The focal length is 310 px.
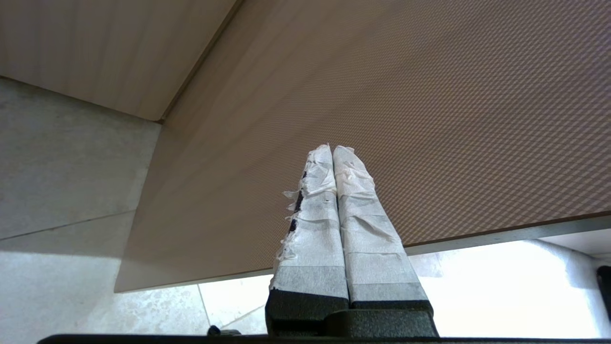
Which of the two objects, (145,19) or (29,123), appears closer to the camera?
(145,19)

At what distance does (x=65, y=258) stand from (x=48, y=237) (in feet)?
0.173

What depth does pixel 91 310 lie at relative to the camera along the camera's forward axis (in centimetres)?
61.8

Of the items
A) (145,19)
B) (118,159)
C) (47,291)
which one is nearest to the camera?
(145,19)

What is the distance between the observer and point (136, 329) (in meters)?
0.660

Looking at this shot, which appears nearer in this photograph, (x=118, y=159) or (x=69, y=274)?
(x=69, y=274)

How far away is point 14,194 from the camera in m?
0.598

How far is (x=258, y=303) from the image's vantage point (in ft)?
2.797

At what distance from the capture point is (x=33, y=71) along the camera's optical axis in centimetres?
59.7

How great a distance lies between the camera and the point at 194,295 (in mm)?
753

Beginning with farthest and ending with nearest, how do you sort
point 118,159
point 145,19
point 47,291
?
point 118,159 > point 47,291 > point 145,19

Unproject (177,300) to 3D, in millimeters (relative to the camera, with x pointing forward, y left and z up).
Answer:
(724, 303, -293)

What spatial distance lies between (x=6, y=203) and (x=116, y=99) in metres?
0.286

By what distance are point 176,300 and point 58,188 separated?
353mm

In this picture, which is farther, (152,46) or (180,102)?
(180,102)

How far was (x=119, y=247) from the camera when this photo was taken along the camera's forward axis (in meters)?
0.684

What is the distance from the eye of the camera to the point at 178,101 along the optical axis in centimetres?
68.4

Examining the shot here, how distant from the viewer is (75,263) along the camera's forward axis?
0.625 metres

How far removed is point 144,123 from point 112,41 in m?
0.297

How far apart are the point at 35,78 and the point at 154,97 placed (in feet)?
0.721

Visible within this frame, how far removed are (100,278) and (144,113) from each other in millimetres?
378

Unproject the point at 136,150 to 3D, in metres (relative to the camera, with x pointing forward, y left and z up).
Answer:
(0.768, 0.423, 0.063)

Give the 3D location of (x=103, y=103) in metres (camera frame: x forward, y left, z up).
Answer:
(0.698, 0.460, 0.164)
